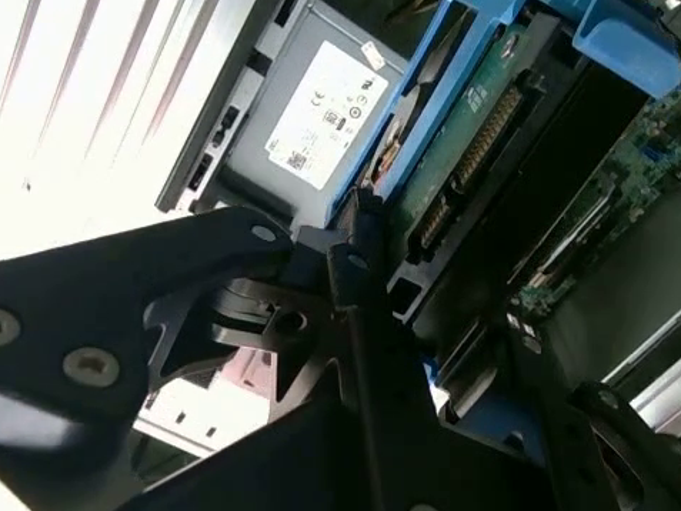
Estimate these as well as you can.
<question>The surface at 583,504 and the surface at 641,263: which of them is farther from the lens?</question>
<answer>the surface at 641,263</answer>
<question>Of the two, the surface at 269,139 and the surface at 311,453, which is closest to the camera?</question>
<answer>the surface at 311,453</answer>
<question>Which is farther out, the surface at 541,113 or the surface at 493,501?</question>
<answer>the surface at 541,113</answer>
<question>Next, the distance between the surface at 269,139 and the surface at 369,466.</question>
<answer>about 300 millimetres</answer>
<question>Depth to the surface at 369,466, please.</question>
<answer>about 68 millimetres</answer>
